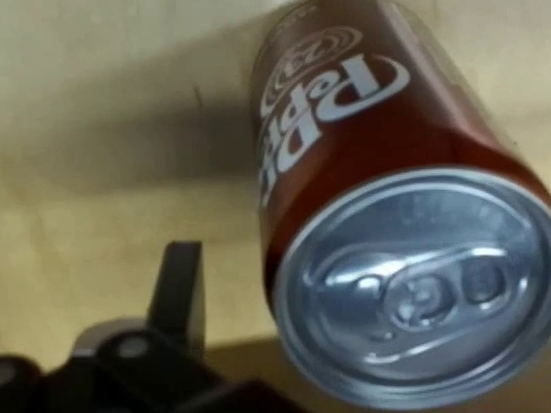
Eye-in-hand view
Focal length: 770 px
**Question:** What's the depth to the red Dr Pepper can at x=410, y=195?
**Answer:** 0.131 meters

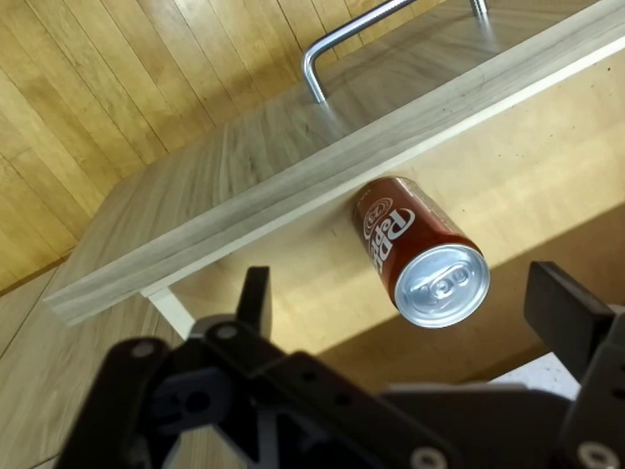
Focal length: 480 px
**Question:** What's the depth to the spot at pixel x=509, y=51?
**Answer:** 0.198 meters

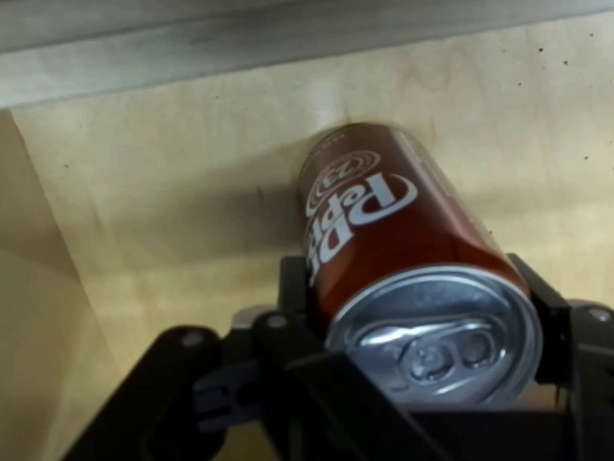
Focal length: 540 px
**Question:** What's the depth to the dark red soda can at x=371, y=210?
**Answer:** 0.143 meters

